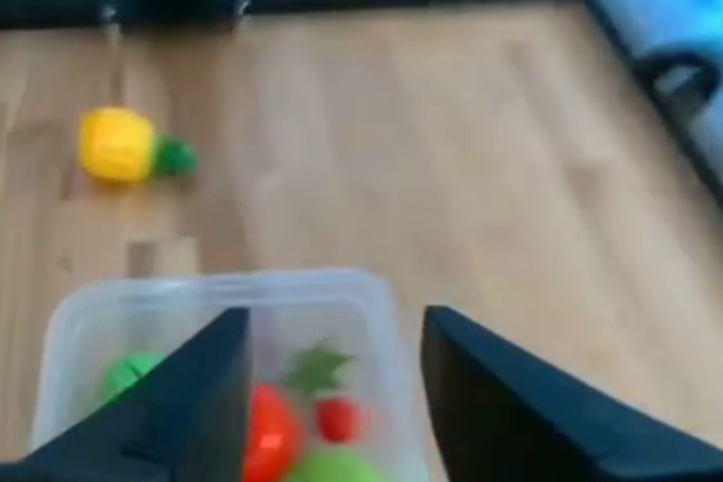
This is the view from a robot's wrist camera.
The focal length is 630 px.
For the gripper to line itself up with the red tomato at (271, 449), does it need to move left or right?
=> left
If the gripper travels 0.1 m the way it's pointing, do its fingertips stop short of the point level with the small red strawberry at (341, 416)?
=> yes
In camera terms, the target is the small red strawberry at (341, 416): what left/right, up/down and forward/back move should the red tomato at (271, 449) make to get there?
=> 0.037 m to the right, then 0.002 m up, then 0.043 m forward
